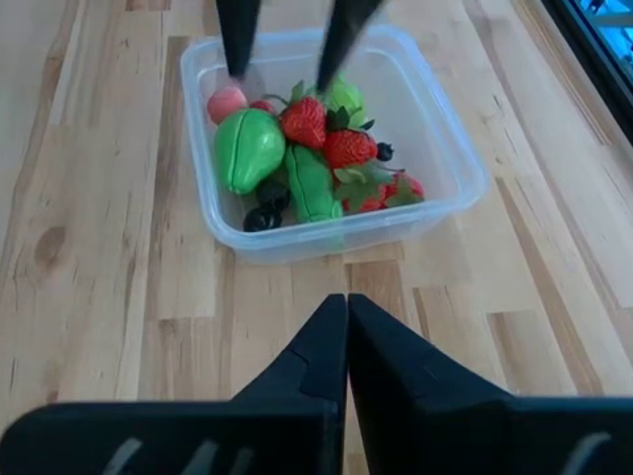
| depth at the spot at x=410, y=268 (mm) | 304 |
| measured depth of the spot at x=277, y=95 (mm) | 320 |
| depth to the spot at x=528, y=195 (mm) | 348 |
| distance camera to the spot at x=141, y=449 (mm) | 35 |
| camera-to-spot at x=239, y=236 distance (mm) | 231 |
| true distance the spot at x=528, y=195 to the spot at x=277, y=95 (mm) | 215 |
